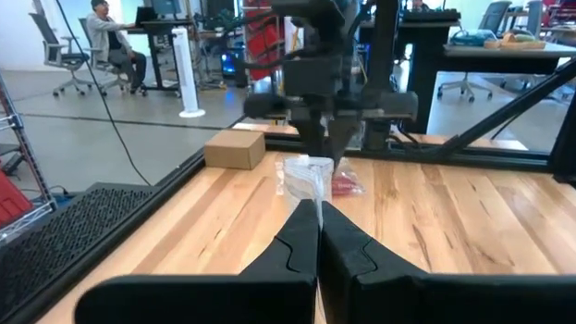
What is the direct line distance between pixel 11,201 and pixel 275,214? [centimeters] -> roughly 109.5 cm
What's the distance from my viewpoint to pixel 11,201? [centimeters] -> roughly 104.0 cm
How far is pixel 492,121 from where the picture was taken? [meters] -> roughly 0.590 m
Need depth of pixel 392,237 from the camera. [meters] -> roughly 0.439 m
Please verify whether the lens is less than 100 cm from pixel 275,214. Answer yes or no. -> yes
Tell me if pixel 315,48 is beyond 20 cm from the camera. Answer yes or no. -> yes
